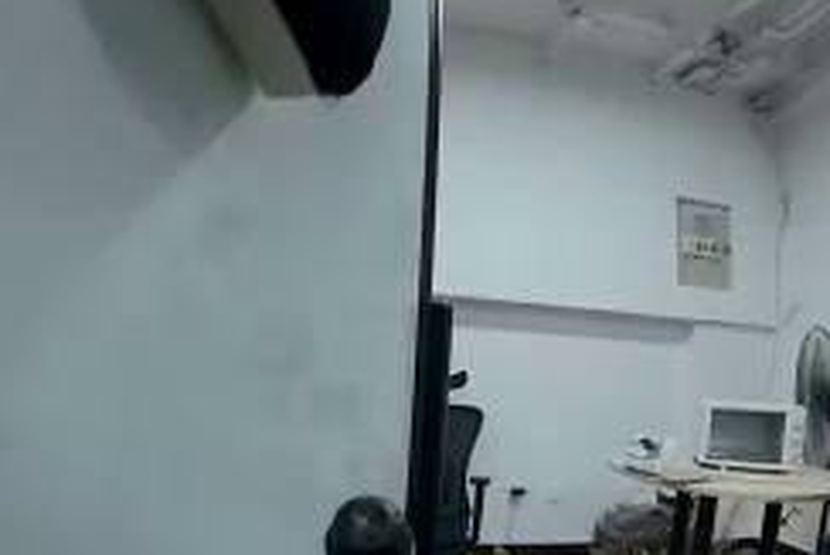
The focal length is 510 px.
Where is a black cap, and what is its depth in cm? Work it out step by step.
Pixel: (372, 543)
Edge pixels: (324, 539), (409, 539)
Size in the image = 409 − 324 = 85 px
Real size ≈ 1.7 cm
Depth = focal length × real size ÷ size in the image = 510 × 1.7 ÷ 85 = 10.2 cm
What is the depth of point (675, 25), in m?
2.601
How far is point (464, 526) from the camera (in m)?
2.144
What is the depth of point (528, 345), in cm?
282.2
